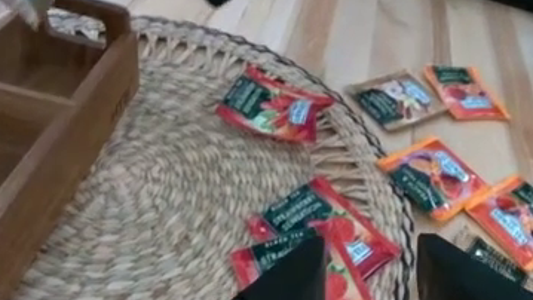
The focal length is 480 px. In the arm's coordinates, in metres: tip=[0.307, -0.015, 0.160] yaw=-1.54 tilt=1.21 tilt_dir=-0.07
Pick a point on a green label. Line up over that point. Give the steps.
Green label: at (411, 180)
Where the gripper would land: below the picture
Gap right in the picture ~ 0.085 m
Gap up in the picture ~ 0.196 m
Picture right, in the arm's axes = (cos(yaw), sin(yaw)) = (cos(-1.54), sin(-1.54)) = (0.031, -1.000)
Picture up, in the arm's axes = (-sin(yaw), cos(yaw)) = (1.000, 0.031)
Move = gap right * picture right + gap up * picture up = 0.085 * (0.031, -1.000) + 0.196 * (1.000, 0.031) = (0.199, -0.079) m
Goal = tip + move = (0.307, -0.015) + (0.199, -0.079) = (0.506, -0.094) m
Length of the move = sqrt(0.199**2 + (-0.079)**2) = 0.214 m
Lined up before moving (within 0.02 m)? 0.214 >= 0.02, so no
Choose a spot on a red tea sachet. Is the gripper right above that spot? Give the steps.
Red tea sachet: at (270, 109)
Where the gripper would land: below the picture
Gap right in the picture ~ -0.026 m
Gap up in the picture ~ 0.237 m
Picture right, in the arm's axes = (cos(yaw), sin(yaw)) = (cos(-1.54), sin(-1.54)) = (0.031, -1.000)
Picture up, in the arm's axes = (-sin(yaw), cos(yaw)) = (1.000, 0.031)
Move = gap right * picture right + gap up * picture up = -0.026 * (0.031, -1.000) + 0.237 * (1.000, 0.031) = (0.236, 0.033) m
Goal = tip + move = (0.307, -0.015) + (0.236, 0.033) = (0.543, 0.018) m
Length of the move = sqrt(0.236**2 + 0.033**2) = 0.238 m
Lined up (within 0.02 m)? 0.238 >= 0.02, so no
